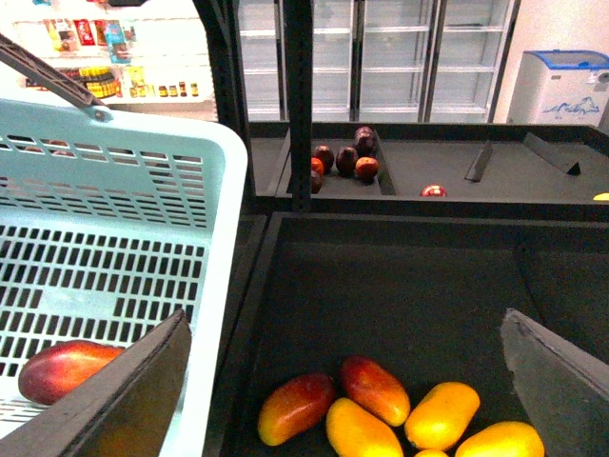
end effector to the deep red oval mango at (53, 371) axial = 7 inches.
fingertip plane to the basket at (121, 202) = 12 inches.
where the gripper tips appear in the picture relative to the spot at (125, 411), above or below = Above.
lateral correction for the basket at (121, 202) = Left.
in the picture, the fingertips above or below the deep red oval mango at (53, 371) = Above.
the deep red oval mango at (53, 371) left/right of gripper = Left.
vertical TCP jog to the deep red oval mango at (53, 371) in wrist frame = 9 inches down.
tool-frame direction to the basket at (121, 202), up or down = Down.
